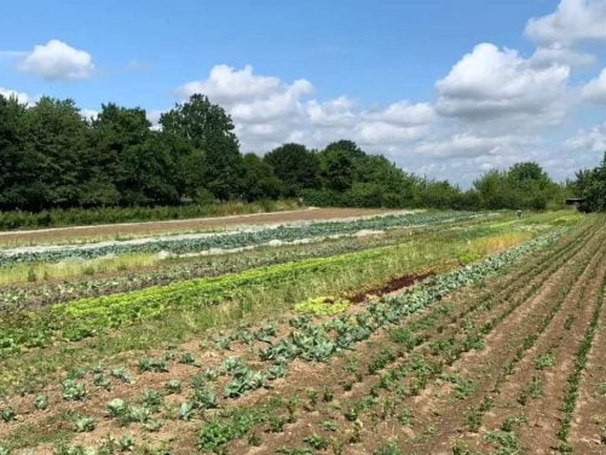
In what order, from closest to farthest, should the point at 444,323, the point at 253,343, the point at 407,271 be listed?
1. the point at 253,343
2. the point at 444,323
3. the point at 407,271

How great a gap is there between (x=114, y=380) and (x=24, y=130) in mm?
64104

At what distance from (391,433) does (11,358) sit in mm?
7690

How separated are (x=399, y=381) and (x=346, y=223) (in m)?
53.3

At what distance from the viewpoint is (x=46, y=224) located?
58517 mm

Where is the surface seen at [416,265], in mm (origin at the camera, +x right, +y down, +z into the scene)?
(4552, 1527, 25603)

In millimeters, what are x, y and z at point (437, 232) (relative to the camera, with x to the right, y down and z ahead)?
(9914, 405, 47175)

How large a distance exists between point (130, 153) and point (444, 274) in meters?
64.3

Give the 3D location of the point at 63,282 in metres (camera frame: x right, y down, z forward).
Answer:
(-8.37, 1.93, 22.83)

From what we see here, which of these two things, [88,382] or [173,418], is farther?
[88,382]

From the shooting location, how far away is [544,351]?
1251 cm

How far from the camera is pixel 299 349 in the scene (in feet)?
39.0

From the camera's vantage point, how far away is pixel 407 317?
15.6 m

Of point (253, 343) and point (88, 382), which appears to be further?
point (253, 343)

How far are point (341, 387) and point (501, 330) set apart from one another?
5830 mm

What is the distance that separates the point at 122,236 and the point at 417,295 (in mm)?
33078

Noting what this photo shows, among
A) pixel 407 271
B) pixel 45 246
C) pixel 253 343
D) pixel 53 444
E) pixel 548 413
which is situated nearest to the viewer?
pixel 53 444

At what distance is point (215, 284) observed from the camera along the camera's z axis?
2013cm

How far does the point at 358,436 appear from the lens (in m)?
8.06

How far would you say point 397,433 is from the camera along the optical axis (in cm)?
830

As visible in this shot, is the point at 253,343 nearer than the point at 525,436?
No

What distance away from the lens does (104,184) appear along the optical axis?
7487cm

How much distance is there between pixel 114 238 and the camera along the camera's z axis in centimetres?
4468
